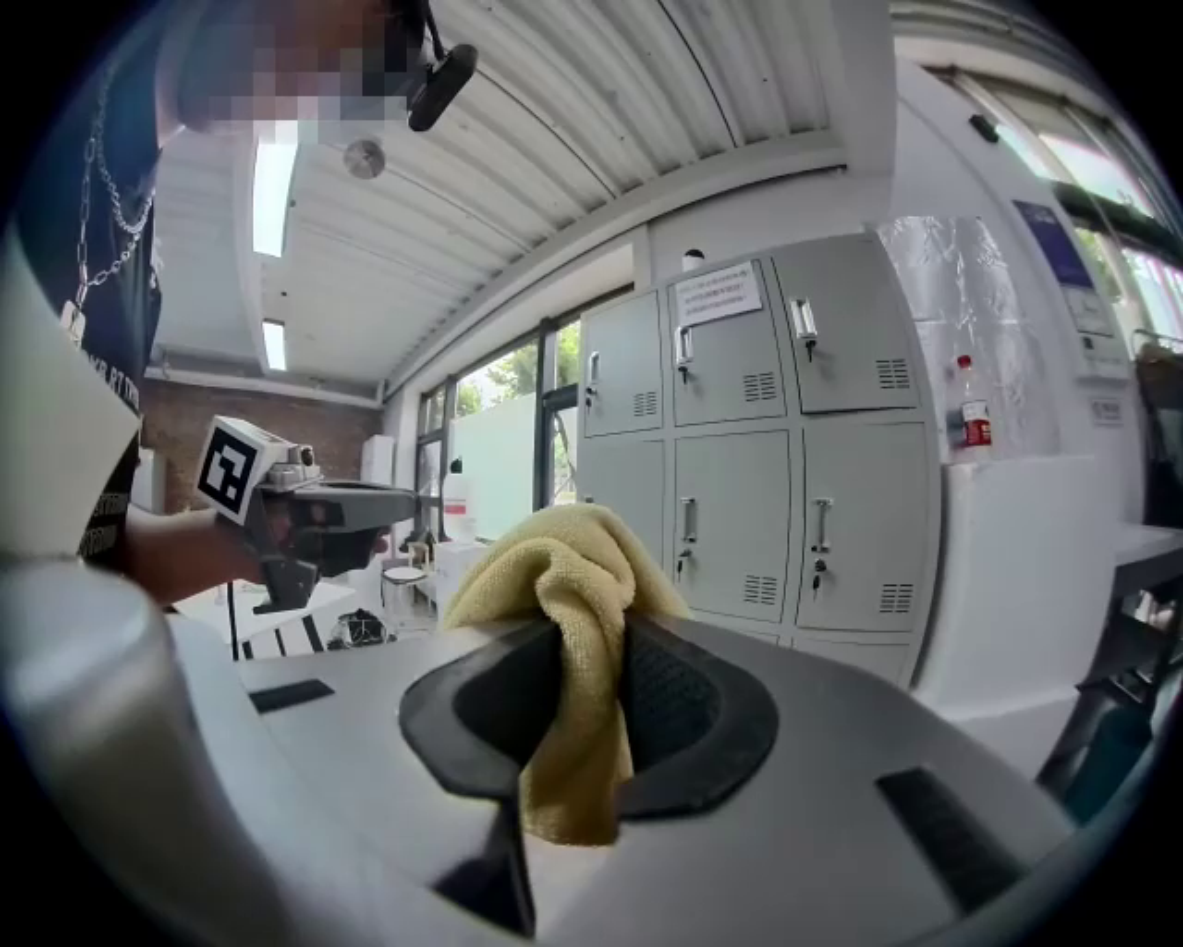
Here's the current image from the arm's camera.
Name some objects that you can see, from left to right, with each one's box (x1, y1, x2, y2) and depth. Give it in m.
- round stool: [383, 566, 427, 636]; 2.120 m
- white plastic jug: [442, 459, 477, 542]; 1.802 m
- gray metal locker: [577, 440, 665, 566]; 0.763 m
- gray metal locker: [580, 292, 664, 437]; 0.805 m
- gray metal locker: [667, 263, 786, 425]; 0.614 m
- gray metal locker: [675, 431, 789, 621]; 0.594 m
- white paper notice: [675, 263, 762, 327]; 0.605 m

